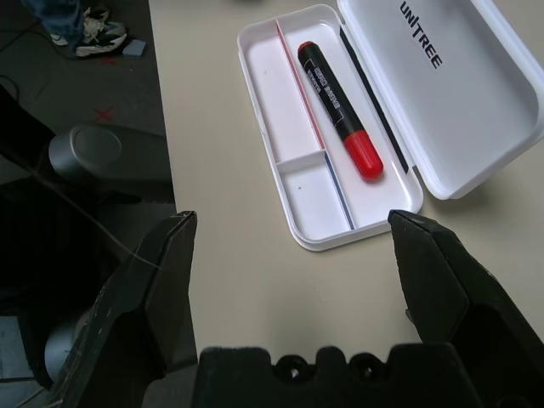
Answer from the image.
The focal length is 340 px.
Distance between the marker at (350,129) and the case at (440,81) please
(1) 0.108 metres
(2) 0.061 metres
(2)
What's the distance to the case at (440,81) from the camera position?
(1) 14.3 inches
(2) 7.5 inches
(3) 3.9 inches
(2)
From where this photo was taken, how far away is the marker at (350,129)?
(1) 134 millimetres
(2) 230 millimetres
(2)
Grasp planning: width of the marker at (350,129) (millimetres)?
16 millimetres.
